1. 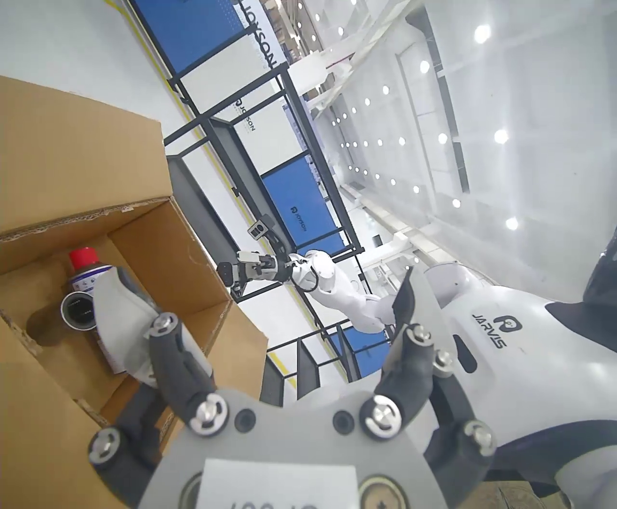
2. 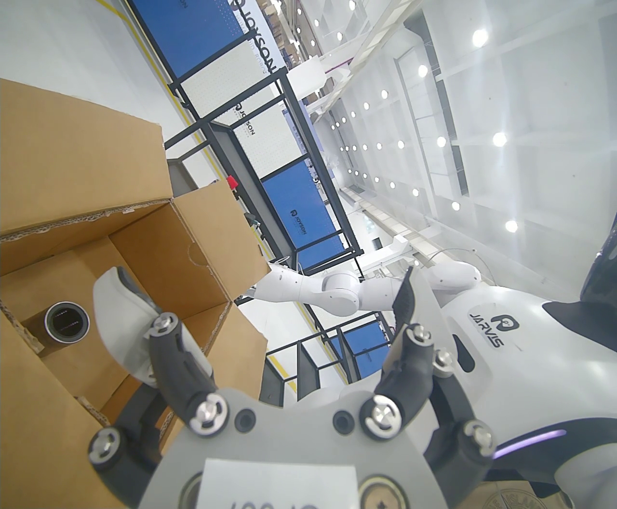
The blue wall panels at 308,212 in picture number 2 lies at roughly 318 centimeters from the camera.
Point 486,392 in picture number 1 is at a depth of 30 centimeters.
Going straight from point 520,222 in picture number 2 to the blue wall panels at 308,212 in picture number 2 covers 439 centimeters.
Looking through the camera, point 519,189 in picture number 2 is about 402 centimeters away.
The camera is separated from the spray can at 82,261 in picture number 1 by 29 centimeters.
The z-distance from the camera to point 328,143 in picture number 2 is 688 centimeters.
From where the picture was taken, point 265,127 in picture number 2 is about 274 centimeters away.
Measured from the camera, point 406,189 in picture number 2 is 646 centimeters away.
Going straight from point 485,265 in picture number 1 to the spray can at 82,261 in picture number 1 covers 675 centimeters.
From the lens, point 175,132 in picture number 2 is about 223 centimeters away.
